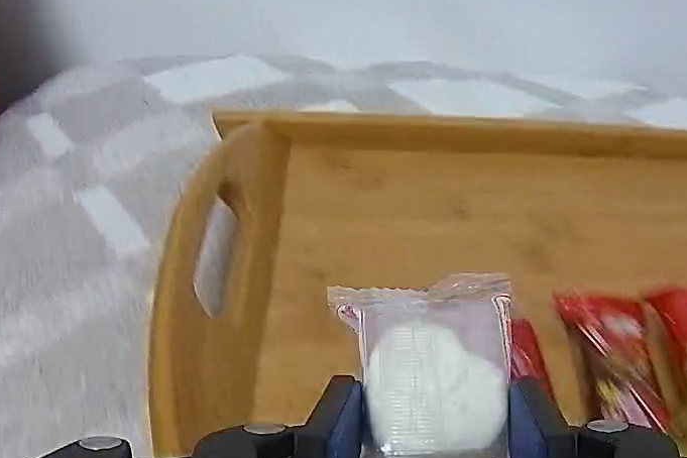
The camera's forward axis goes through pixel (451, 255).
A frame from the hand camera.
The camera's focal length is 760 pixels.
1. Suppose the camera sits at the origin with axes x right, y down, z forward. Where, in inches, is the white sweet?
[0.0, 1.4, 5.6]
